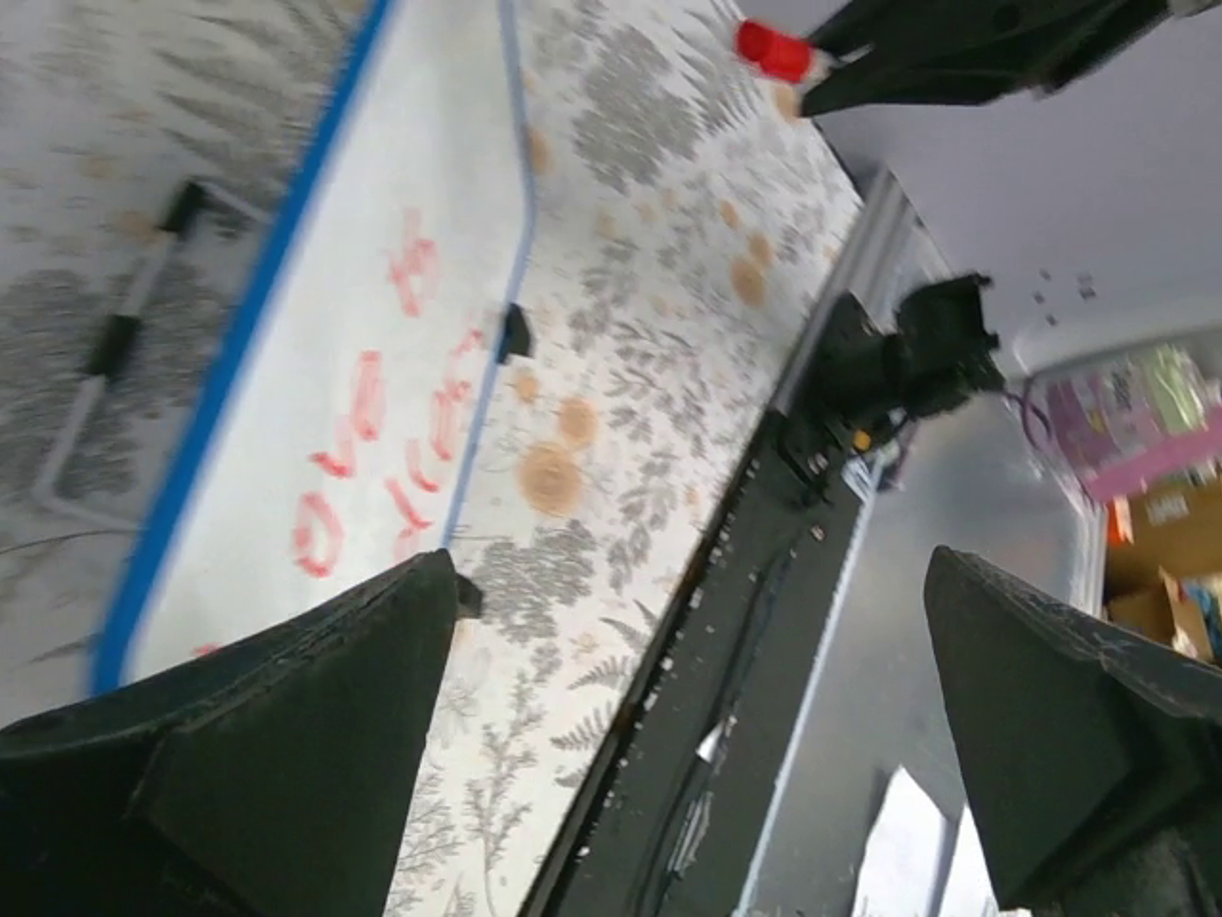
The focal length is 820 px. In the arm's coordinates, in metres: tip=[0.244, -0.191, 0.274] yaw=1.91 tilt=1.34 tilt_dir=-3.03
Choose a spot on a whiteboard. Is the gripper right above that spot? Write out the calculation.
Whiteboard: at (321, 467)
Spot straight below the gripper: (236, 683)
Gap right in the picture ≈ -0.027 m (measured in the arm's xy plane; from this camera angle, the point appears right of the landing spot)
Gap up in the picture ≈ 0.047 m
Picture right, in the arm's axes = (cos(yaw), sin(yaw)) = (cos(1.91), sin(1.91)) = (-0.333, 0.943)
Picture up, in the arm's axes = (-sin(yaw), cos(yaw)) = (-0.943, -0.333)
Move = gap right × picture right + gap up × picture up = -0.027 × (-0.333, 0.943) + 0.047 × (-0.943, -0.333) = (-0.035, -0.041) m
New position = tip + move = (0.244, -0.191) + (-0.035, -0.041) = (0.209, -0.232) m
Distance to move = √((-0.035)² + (-0.041)²) = 0.054 m
Lined up (within 0.02 m)? 0.054 ≥ 0.02, so no
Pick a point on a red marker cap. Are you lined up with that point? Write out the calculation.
Red marker cap: at (781, 56)
Spot straight below the gripper: (236, 683)
Gap right in the picture ≈ 0.047 m
Gap up in the picture ≈ 0.173 m
Picture right, in the arm's axes = (cos(yaw), sin(yaw)) = (cos(1.91), sin(1.91)) = (-0.333, 0.943)
Picture up, in the arm's axes = (-sin(yaw), cos(yaw)) = (-0.943, -0.333)
Move = gap right × picture right + gap up × picture up = 0.047 × (-0.333, 0.943) + 0.173 × (-0.943, -0.333) = (-0.179, -0.013) m
New position = tip + move = (0.244, -0.191) + (-0.179, -0.013) = (0.065, -0.204) m
Distance to move = √((-0.179)² + (-0.013)²) = 0.179 m
Lined up (within 0.02 m)? 0.179 ≥ 0.02, so no
